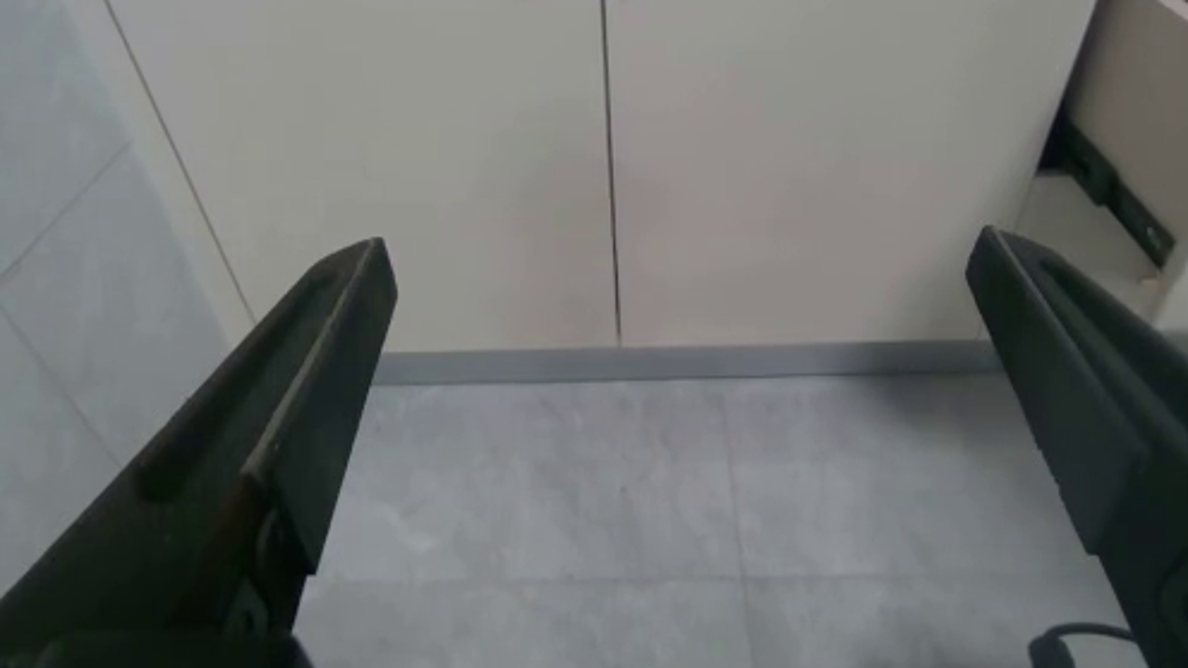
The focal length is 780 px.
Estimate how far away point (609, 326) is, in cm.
85.7
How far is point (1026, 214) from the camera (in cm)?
75.5
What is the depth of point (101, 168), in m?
0.651
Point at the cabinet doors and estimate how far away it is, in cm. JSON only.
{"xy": [580, 70], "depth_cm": 65.3}
